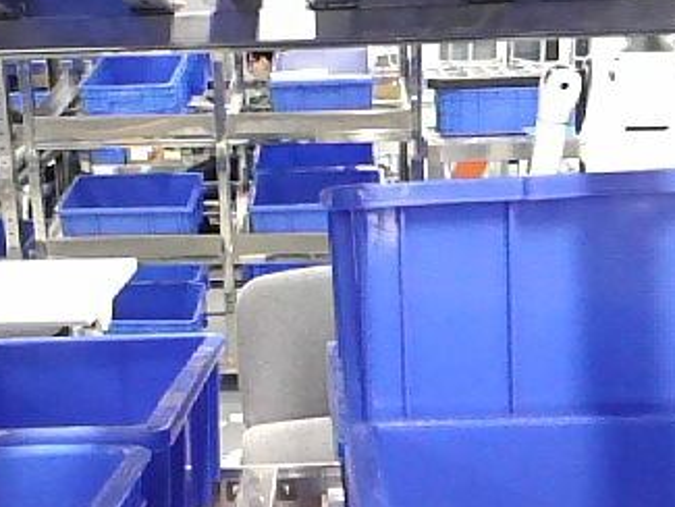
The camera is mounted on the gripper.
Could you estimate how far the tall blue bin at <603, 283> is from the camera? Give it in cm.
61.1 cm.
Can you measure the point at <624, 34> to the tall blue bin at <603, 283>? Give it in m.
0.411 m.
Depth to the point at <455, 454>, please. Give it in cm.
59.2 cm.
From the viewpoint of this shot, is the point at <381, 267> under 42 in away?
Yep.
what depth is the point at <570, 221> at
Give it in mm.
604 mm.
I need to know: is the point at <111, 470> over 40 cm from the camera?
Yep.
